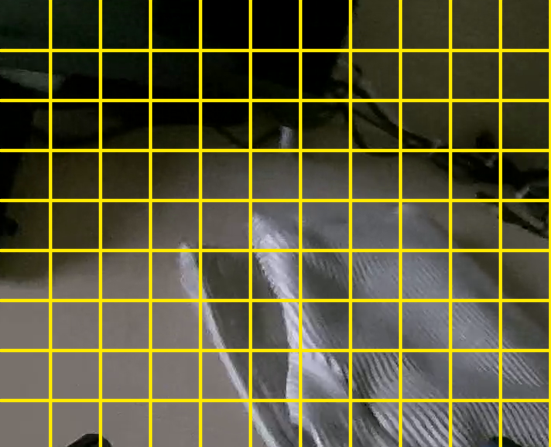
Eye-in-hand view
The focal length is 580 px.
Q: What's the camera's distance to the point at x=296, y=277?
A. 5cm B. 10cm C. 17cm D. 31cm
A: D
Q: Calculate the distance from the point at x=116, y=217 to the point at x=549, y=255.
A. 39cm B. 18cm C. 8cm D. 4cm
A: A
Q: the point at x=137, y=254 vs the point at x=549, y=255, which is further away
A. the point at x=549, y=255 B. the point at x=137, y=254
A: A
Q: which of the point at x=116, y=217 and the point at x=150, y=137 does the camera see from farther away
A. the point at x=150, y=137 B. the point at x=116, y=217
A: A
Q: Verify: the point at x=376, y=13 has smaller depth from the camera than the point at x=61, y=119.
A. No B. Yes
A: A
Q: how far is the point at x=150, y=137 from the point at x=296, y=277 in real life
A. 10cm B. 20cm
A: B
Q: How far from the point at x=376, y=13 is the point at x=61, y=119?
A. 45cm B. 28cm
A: B
